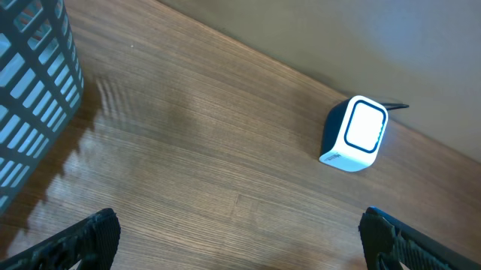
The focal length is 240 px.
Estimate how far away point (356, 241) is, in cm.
44.8
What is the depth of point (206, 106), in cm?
42.8
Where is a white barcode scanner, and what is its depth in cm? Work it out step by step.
Position in the image: (355, 127)
Opposite edges: (340, 169), (365, 96)
Size in pixels = √((365 - 340)² + (169 - 96)²) = 77 px
Physical size ≈ 14.2 cm
Depth = focal length · physical size / size in pixels = 240 · 14.2 / 77 = 44.3 cm
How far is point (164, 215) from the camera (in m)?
0.358
